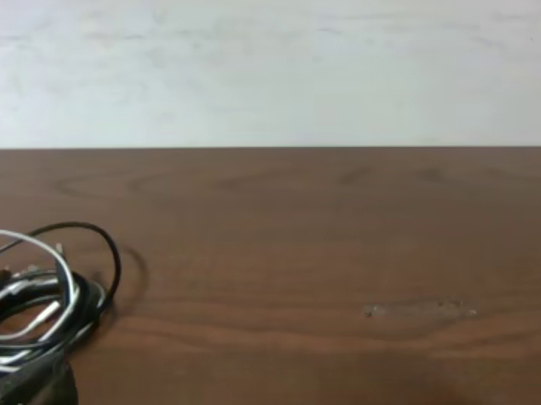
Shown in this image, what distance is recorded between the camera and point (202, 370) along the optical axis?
0.313 m

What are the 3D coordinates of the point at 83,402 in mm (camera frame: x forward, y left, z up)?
(299, 114, -123)

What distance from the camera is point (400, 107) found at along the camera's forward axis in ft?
1.893

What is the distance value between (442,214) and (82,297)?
32.3 cm

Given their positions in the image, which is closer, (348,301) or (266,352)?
(266,352)

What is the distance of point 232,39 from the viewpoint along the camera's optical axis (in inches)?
22.32

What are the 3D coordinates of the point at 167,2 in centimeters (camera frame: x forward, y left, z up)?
(55.8, 11.3, 22.3)

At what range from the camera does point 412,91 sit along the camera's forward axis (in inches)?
22.31

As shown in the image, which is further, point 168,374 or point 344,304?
point 344,304

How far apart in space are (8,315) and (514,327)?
367 millimetres

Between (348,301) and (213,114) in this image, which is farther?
(213,114)

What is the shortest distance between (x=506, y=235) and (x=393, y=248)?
106mm

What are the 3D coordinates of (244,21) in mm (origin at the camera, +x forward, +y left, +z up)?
(555, 27, 203)

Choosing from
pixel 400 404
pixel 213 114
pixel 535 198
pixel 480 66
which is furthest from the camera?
pixel 213 114

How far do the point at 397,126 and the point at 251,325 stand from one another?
349 millimetres

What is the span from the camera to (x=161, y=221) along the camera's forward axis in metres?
0.479

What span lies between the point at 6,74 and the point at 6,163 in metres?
0.109

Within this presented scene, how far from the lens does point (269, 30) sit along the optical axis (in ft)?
1.823

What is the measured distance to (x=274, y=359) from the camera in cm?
31.5

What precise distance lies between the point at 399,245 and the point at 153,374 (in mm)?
228

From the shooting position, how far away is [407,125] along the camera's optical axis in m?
0.587

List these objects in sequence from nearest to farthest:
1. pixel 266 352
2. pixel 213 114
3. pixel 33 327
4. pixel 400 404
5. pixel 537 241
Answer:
pixel 400 404, pixel 266 352, pixel 33 327, pixel 537 241, pixel 213 114

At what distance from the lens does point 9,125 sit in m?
0.658
